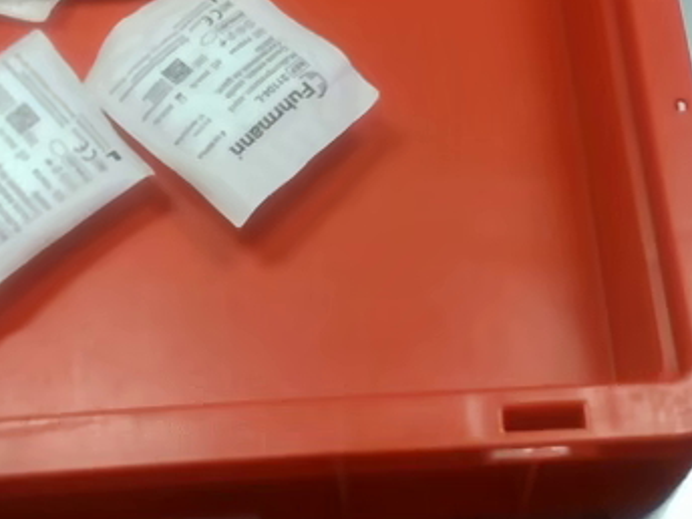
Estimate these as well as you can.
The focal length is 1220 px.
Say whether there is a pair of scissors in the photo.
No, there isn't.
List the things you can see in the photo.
There are some white printed packets in a red plastic bin.
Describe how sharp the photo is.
Somewhat soft and blurry.
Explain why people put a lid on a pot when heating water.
A lid traps heat and steam, so the water boils faster.
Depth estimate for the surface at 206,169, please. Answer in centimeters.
Approximately 40.6 cm.
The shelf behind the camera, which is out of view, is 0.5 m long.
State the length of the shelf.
The shelf is 0.5 m long.
